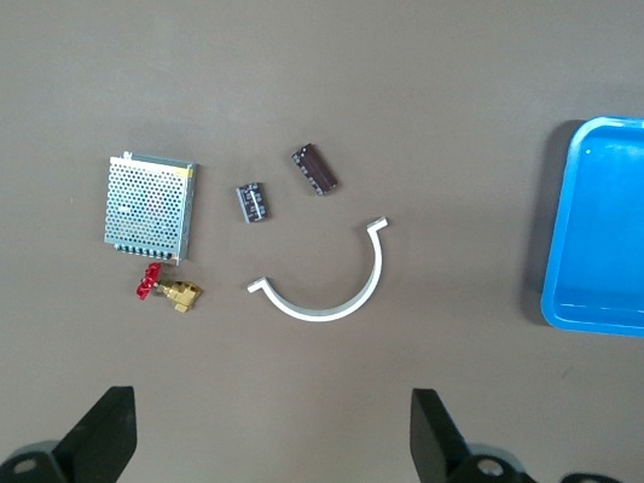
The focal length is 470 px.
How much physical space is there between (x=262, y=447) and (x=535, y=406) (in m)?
0.39

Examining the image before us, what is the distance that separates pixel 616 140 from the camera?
23.01 inches

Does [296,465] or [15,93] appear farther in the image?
[296,465]

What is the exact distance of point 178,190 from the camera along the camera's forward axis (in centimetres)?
56.9

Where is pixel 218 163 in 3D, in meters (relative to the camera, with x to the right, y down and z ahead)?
(-0.135, -0.100, 0.598)

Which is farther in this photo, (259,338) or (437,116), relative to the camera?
(259,338)

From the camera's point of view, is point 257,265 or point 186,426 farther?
point 186,426

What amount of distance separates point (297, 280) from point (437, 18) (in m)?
0.37

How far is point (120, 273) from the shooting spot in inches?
24.74

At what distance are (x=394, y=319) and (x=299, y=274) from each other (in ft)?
0.47

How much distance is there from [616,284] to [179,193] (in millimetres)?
572

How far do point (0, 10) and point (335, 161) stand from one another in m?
0.46

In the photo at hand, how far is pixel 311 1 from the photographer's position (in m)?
0.56

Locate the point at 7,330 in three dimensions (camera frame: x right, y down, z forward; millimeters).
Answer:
(-449, 127, 646)

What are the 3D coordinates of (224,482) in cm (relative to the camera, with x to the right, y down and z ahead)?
(-14.5, 35.7, 68.7)

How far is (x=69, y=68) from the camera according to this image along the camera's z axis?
57.7 cm

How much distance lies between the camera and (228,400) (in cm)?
66.2

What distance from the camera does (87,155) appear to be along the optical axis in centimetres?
59.8

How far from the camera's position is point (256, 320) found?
638 mm

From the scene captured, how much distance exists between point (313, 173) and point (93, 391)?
44.8cm

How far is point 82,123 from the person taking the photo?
1.935 feet
